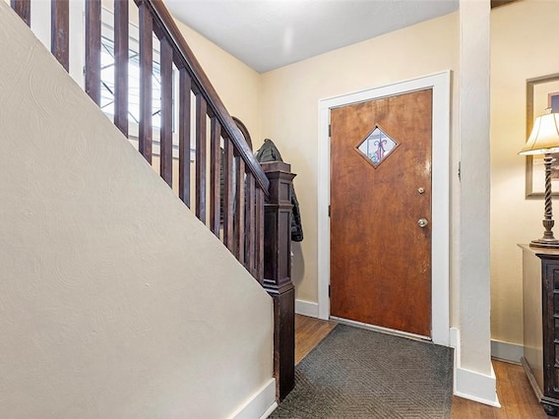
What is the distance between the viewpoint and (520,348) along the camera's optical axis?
1977 mm

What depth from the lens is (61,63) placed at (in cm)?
73

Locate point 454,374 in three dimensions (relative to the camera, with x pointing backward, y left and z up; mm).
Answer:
(-1789, -1030, -975)

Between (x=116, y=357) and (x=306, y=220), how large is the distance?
84.0 inches

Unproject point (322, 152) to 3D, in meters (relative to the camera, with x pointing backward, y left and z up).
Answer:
(-2.72, -0.39, 0.51)

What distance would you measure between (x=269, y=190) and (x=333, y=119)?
145 centimetres

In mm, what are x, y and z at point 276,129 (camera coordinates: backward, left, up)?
(-2991, 37, 804)

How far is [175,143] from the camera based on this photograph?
7.14ft

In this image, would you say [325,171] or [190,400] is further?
[325,171]

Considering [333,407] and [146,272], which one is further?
[333,407]

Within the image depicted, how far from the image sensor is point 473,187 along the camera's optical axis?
1618 millimetres

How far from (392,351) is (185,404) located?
1595 mm

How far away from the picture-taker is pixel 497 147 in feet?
6.60

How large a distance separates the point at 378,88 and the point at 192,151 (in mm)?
1580

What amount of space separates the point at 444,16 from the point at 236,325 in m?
2.51

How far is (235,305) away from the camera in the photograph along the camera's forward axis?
4.20 ft

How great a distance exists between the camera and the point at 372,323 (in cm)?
250

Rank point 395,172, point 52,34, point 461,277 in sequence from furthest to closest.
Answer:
1. point 395,172
2. point 461,277
3. point 52,34

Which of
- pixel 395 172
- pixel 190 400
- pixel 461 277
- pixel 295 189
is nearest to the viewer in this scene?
pixel 190 400

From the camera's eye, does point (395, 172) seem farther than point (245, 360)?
Yes

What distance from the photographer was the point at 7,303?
62 centimetres

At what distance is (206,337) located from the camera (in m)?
1.14

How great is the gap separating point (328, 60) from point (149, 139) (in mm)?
2220
